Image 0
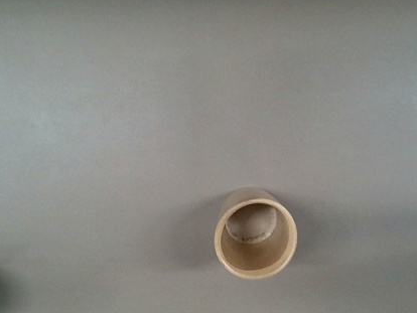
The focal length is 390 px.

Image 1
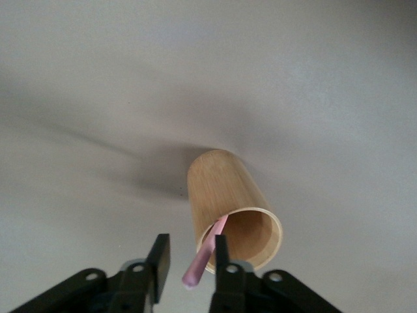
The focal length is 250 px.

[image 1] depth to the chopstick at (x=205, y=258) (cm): 15.1
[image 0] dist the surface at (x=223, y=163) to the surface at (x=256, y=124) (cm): 6.5
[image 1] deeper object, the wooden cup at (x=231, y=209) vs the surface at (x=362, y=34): surface at (x=362, y=34)
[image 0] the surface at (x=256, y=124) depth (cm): 49.9
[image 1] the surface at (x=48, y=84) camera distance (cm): 26.0
